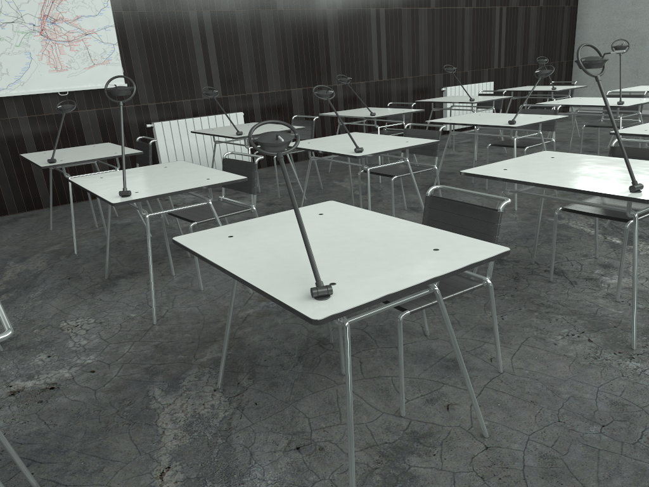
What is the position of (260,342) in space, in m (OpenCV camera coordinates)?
(-0.29, 0.45, 2.59)

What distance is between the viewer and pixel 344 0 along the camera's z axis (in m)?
6.99

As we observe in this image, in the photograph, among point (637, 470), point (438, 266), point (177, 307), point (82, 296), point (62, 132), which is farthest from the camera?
point (62, 132)

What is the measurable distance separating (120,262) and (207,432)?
212 cm

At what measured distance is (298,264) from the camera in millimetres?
1628

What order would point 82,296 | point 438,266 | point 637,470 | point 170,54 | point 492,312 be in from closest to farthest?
point 438,266 < point 637,470 < point 492,312 < point 82,296 < point 170,54

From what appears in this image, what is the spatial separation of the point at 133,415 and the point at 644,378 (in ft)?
6.33

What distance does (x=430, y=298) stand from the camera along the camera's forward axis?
1.93m

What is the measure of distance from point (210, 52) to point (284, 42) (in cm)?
96

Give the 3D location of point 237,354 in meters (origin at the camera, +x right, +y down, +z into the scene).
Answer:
(-0.39, 0.49, 2.50)

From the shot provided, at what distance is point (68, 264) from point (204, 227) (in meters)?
1.06

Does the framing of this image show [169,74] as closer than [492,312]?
No

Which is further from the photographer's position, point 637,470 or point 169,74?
point 169,74

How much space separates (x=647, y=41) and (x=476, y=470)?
942 cm

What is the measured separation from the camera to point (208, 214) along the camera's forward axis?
127 inches

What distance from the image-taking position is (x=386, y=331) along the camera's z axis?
8.53 ft

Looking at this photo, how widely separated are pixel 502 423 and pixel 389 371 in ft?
1.65

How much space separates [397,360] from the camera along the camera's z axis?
2356mm

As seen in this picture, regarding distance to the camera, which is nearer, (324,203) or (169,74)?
(324,203)

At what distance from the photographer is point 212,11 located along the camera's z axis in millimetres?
6055

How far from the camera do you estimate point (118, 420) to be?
82.5 inches

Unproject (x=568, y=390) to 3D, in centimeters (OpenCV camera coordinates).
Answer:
(90, 54, 208)

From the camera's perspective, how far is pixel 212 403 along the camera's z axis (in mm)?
2154
